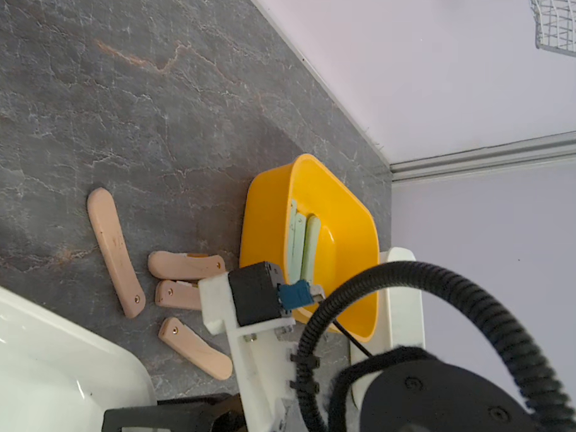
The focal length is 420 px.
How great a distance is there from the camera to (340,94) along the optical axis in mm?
760

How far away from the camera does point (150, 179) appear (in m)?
0.361

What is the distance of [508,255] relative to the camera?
88.6 centimetres

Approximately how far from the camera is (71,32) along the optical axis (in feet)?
0.988

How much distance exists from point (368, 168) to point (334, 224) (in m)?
0.234

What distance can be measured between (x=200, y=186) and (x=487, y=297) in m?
0.310

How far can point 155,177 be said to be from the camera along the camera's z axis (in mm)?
367

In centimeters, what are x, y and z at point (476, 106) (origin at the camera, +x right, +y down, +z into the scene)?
(29.7, -17.1, 81.9)

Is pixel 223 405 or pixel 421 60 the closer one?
pixel 223 405

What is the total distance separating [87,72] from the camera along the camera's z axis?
31.0 cm

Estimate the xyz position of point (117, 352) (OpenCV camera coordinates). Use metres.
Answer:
(-0.095, 0.073, 0.224)

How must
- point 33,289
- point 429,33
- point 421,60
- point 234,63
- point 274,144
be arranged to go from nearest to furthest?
1. point 33,289
2. point 234,63
3. point 274,144
4. point 429,33
5. point 421,60

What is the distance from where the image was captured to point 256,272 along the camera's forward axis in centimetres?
22.1

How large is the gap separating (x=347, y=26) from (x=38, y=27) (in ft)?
1.524

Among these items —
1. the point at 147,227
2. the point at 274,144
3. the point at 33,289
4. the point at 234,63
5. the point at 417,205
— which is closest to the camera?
the point at 33,289

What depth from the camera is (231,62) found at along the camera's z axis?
491 mm

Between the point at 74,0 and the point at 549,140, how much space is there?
2.773ft

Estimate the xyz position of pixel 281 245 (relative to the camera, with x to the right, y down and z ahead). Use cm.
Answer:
(-1.0, 2.7, 42.6)

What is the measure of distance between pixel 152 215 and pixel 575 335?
2.409 ft

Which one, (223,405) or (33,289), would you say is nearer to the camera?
(223,405)

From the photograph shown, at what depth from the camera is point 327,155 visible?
69.1 cm

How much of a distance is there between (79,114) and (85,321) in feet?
0.489

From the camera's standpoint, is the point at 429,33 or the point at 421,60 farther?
the point at 421,60
